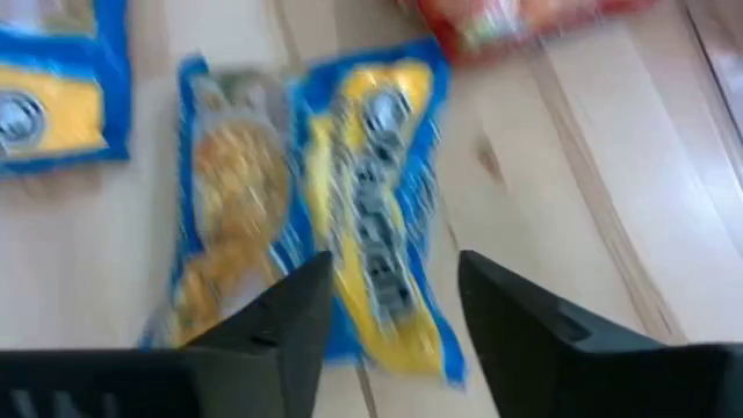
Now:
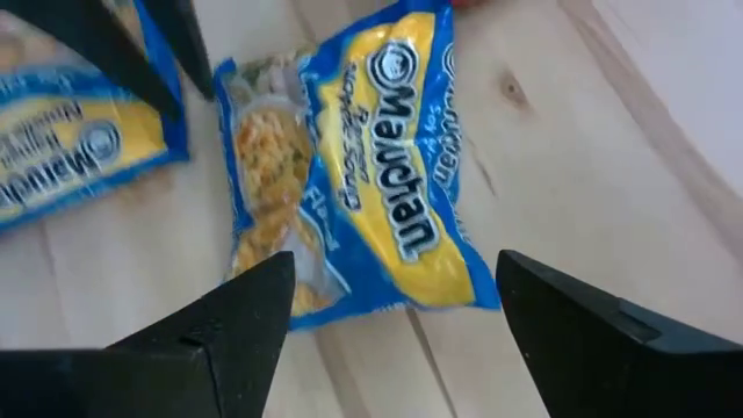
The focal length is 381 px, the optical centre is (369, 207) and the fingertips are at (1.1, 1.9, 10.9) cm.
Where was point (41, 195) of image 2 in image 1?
out of view
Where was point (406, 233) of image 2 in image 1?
[379, 290]
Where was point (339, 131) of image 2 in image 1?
[326, 170]
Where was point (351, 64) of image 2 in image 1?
[345, 100]
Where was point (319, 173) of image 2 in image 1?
[300, 212]
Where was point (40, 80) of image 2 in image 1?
out of view
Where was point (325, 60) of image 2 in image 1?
[316, 89]
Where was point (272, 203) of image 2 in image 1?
[231, 232]
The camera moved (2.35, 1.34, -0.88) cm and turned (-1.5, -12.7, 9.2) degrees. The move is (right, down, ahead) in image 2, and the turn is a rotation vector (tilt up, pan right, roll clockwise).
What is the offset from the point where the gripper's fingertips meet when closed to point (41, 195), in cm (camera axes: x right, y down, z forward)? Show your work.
Same point in image 1: out of view, so can't triangulate
Estimated depth ≈ 19.3 cm
Right of the camera ≈ -16.9 cm
Down from the camera ≈ -0.6 cm
Offset = (right, down, depth) - fingertips = (-16.9, -0.6, 19.3) - (1.1, 1.9, 10.9) = (-18.0, -2.5, 8.4) cm
Between the fingers? no
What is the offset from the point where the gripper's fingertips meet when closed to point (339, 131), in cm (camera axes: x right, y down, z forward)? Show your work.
Same point in image 1: (326, 170)
Lens distortion: small
Corrected for the turn = (326, 170) rotated by (1.5, 12.7, -9.2) degrees = (404, 161)
Disparity in x = 404 - 339 = 65 px
Pixels from centre = 404 - 369 = 35 px
Depth = (focal length × move right - pixels from centre × move ahead) / disparity = (381 × 2.35 - 35 × (-0.88)) / 65 = (895.35 - (-30.8)) / 65 = 926.15 / 65 = 14.2 cm
Right of the camera = (x - centre x) × depth / focal length = (339 - 369) × 14.2 / 381 = -1.1 cm
Down from the camera = (y - centre y) × depth / focal length = (131 - 207) × 14.2 / 381 = -2.8 cm
Offset = (right, down, depth) - fingertips = (-1.1, -2.8, 14.2) - (1.1, 1.9, 10.9) = (-2.2, -4.7, 3.3) cm
Between the fingers? no
